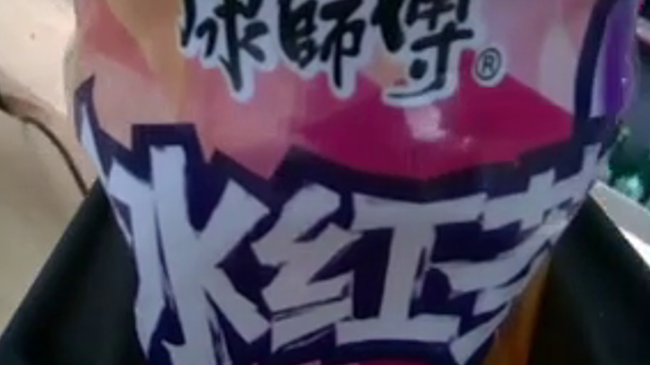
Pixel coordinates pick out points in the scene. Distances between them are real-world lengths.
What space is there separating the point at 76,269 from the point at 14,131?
507mm

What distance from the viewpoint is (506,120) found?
0.064 metres

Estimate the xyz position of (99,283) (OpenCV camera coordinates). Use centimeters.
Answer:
(-2.7, 1.2, 9.0)

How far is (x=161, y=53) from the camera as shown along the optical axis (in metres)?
0.061

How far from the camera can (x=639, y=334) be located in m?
0.087

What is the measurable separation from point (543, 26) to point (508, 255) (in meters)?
0.022

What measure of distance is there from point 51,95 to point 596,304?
61.6 centimetres

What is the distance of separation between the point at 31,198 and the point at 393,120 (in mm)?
462

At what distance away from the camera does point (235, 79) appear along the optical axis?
60 millimetres

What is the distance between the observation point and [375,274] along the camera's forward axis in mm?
69

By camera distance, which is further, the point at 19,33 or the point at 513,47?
the point at 19,33

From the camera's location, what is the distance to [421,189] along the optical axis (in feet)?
0.212

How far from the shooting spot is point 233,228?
0.066 meters

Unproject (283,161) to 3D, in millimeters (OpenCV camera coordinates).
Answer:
(-3, -2, 62)

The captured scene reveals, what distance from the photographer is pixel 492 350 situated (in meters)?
0.084

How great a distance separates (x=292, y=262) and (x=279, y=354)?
0.038 ft

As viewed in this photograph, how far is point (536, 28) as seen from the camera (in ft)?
0.200

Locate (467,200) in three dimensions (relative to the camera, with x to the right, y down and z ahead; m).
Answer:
(0.012, 0.002, 0.066)

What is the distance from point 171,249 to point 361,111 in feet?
0.074

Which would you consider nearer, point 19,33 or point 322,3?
point 322,3
